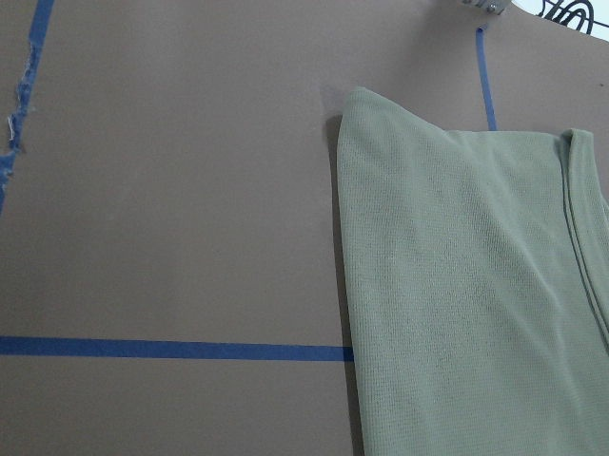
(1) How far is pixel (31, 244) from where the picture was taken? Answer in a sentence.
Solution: The camera sees pixel (31, 244) at a depth of 26.4 cm.
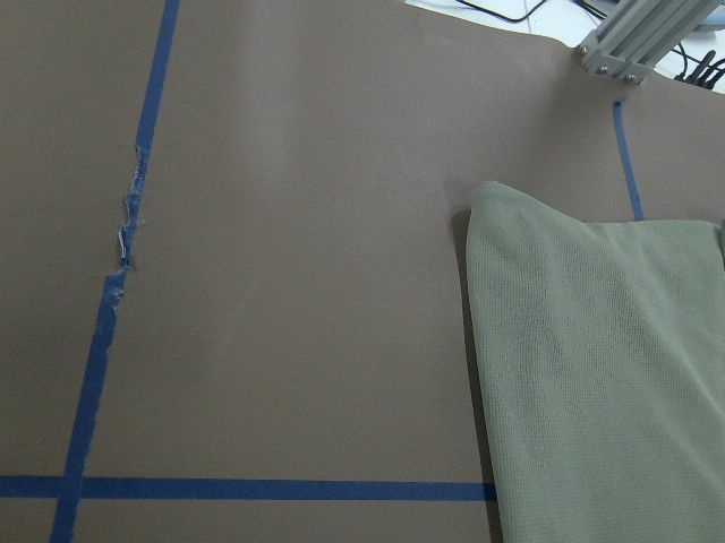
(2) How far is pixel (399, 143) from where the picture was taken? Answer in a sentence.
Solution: The camera sees pixel (399, 143) at a depth of 40.4 cm.
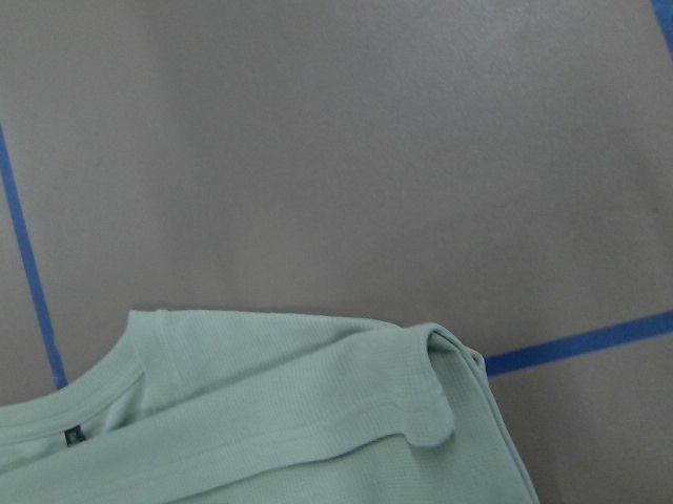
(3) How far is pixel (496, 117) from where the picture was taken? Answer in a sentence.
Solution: The camera sees pixel (496, 117) at a depth of 24.9 cm.
